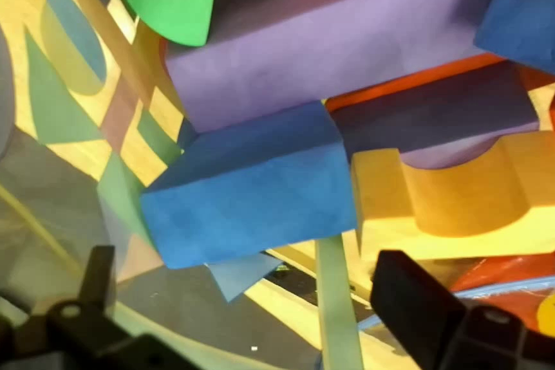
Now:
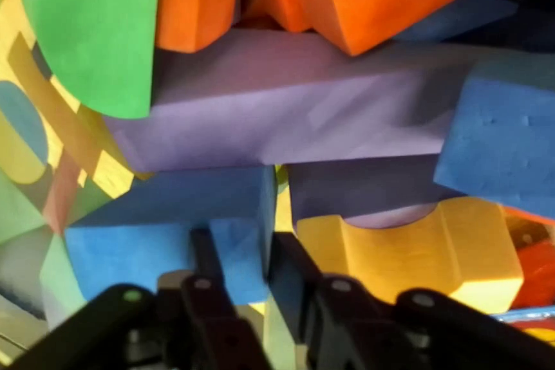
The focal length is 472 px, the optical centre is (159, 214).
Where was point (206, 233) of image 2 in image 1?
moved
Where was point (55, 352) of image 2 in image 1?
on the gripper
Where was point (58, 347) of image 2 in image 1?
on the gripper
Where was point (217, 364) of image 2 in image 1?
on the gripper
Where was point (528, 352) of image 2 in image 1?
on the gripper
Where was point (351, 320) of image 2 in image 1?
on the gripper
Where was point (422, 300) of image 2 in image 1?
on the gripper
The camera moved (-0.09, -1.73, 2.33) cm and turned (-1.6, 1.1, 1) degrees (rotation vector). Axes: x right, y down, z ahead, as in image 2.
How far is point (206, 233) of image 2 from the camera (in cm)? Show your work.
Match in image 1: it moved, so can't triangulate
Depth ≈ 16.0 cm
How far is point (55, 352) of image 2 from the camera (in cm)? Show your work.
Match in image 1: it moves with the camera, so can't triangulate
Depth ≈ 9.7 cm
